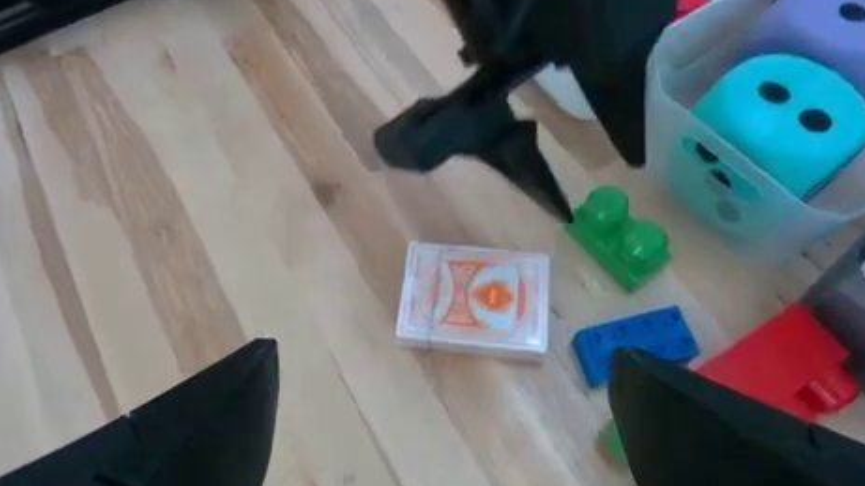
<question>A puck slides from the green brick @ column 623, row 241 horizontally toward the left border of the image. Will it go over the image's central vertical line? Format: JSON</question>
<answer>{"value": "yes"}</answer>
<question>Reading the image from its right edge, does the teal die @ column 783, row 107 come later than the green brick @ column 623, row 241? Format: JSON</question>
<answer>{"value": "no"}</answer>
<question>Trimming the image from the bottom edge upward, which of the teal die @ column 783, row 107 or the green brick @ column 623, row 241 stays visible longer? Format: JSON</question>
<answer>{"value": "the teal die"}</answer>
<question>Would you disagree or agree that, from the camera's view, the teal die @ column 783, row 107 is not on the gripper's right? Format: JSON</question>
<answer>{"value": "disagree"}</answer>
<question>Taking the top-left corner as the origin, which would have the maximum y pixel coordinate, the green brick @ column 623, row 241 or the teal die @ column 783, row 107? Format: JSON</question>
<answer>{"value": "the green brick"}</answer>
